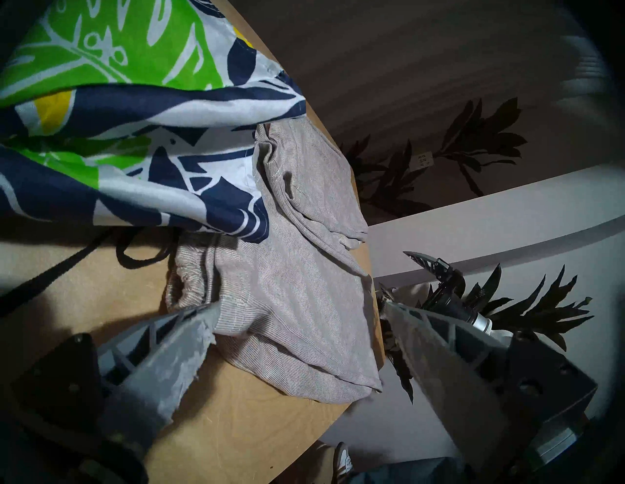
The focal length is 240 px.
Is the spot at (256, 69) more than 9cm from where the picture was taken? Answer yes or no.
Yes

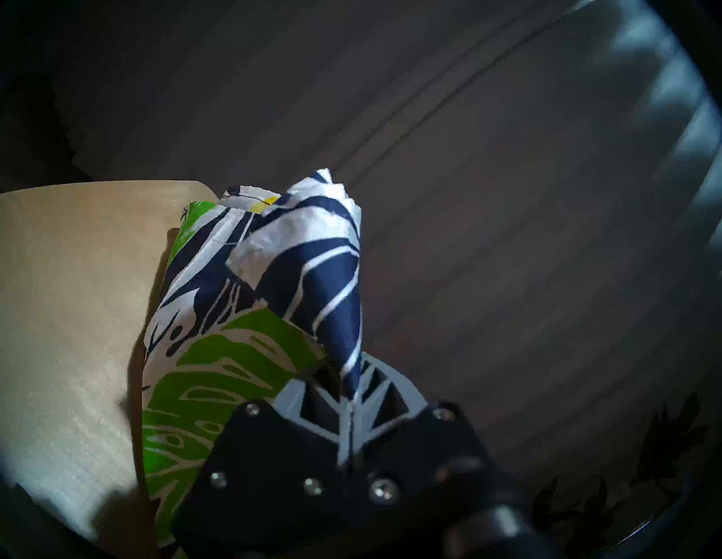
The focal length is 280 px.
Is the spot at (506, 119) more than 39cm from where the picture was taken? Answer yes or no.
Yes

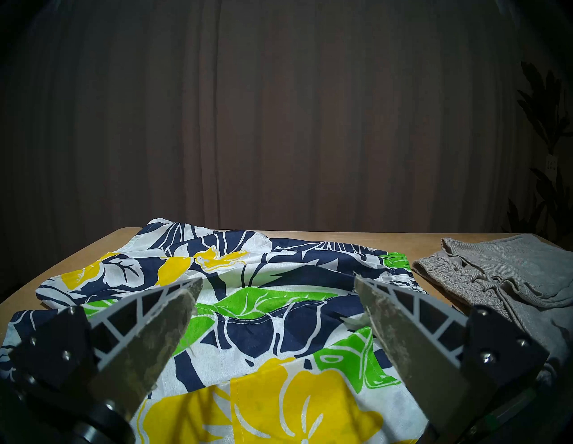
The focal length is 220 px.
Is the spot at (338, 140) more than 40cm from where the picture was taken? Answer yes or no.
Yes

